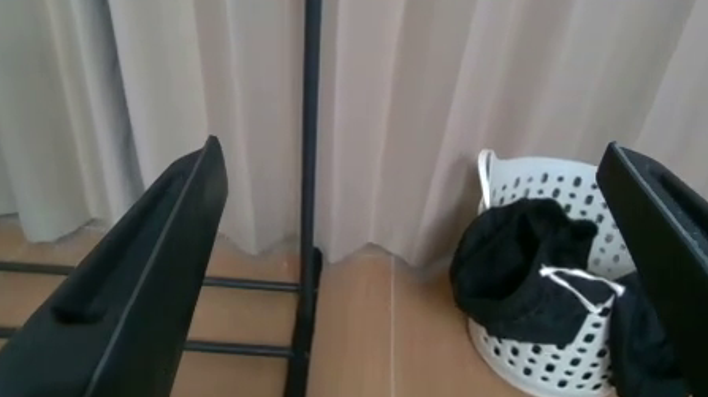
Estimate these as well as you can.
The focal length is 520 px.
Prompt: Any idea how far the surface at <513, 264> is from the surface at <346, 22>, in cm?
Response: That's roughly 47.1 centimeters.

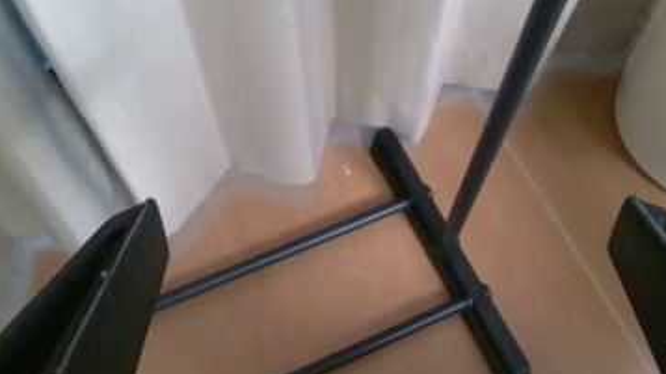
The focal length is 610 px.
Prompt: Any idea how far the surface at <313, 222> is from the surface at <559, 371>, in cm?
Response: That's roughly 39.0 centimeters.

